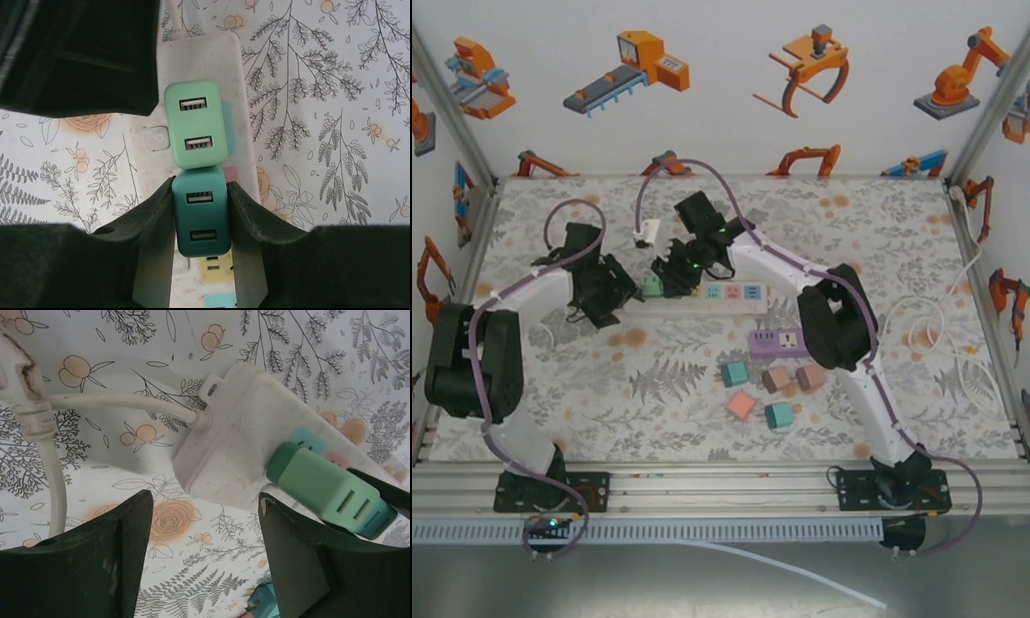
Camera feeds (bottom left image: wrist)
Input: What depth does the camera see the strip at pixel <237, 438> at? Reply in plain English.
Output: The image puts the strip at pixel <237, 438> at a depth of 0.13 m.
Input: Looking at the image, does the strip at pixel <237, 438> sit to the right of the end effector?
Output: yes
